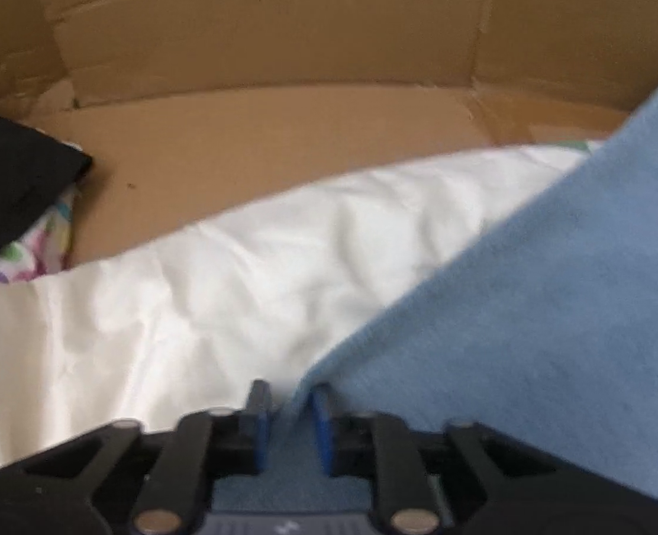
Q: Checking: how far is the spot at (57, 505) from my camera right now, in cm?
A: 5.6
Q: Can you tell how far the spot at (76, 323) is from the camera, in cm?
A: 16.7
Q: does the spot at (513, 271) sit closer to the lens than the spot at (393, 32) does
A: Yes
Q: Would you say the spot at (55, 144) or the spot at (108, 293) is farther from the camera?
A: spot at (55, 144)
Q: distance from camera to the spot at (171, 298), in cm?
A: 17.7
